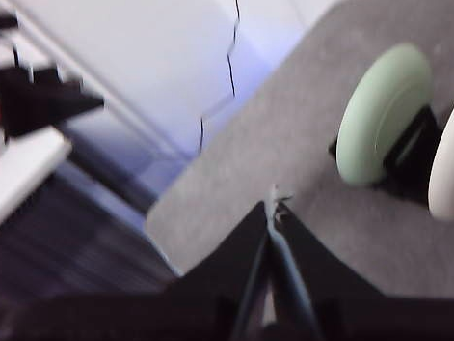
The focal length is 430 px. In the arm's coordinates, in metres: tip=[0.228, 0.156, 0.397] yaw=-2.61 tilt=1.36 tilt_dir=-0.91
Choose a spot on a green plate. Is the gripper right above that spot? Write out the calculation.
Green plate: at (393, 90)
Where the gripper would land: below the picture
Error right in the picture ~ 0.043 m
Error up in the picture ~ 0.351 m
Picture right, in the arm's axes = (cos(yaw), sin(yaw)) = (cos(-2.61), sin(-2.61)) = (-0.862, -0.507)
Picture up, in the arm's axes = (-sin(yaw), cos(yaw)) = (0.507, -0.862)
Move = error right * picture right + error up * picture up = 0.043 * (-0.862, -0.507) + 0.351 * (0.507, -0.862) = (0.141, -0.324) m
New position = tip + move = (0.228, 0.156) + (0.141, -0.324) = (0.369, -0.168) m
Distance to move = sqrt(0.141**2 + (-0.324)**2) = 0.353 m
Lined up (within 0.02 m)? 0.353 >= 0.02, so no
